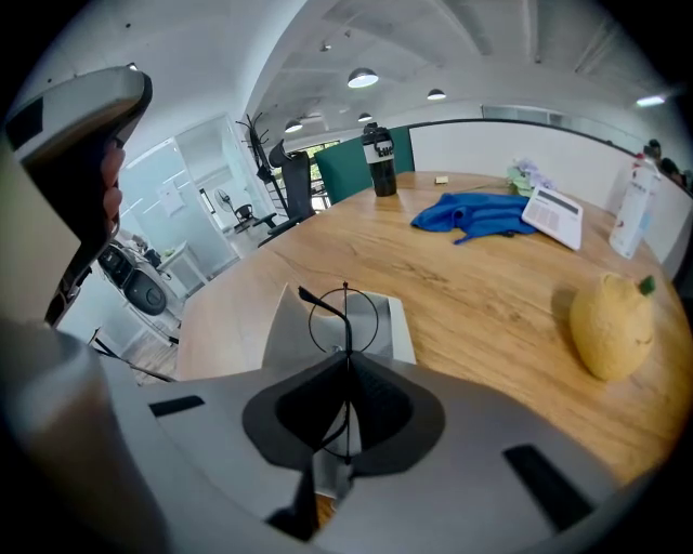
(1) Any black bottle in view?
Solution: yes
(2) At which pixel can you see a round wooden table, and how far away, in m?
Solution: (466, 281), 0.165 metres
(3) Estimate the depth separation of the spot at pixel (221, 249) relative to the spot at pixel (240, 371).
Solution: approximately 2.478 metres
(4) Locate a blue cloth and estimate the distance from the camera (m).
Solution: (476, 213), 0.237 metres
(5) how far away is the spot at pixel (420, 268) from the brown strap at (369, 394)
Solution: I can't tell, because I don't see any brown strap.
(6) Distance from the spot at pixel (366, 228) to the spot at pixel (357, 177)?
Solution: approximately 0.792 metres
